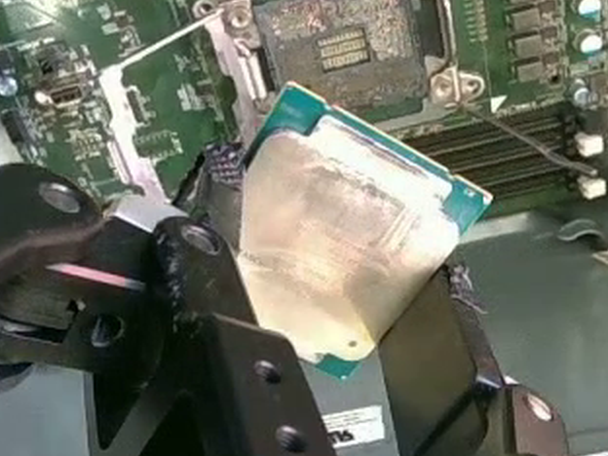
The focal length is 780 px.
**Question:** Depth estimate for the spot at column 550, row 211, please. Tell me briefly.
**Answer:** 34.3cm, roughly.

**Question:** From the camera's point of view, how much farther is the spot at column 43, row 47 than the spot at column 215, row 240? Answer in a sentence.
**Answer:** That's about 18.8cm.

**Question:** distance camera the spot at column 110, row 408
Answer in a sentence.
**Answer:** The depth is 10.5cm.

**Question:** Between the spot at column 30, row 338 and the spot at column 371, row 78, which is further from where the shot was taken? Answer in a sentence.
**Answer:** The spot at column 371, row 78 lies farther out.

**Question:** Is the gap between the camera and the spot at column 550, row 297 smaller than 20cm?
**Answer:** nope

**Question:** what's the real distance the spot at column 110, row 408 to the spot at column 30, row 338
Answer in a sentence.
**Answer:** They're about 1.5cm apart.

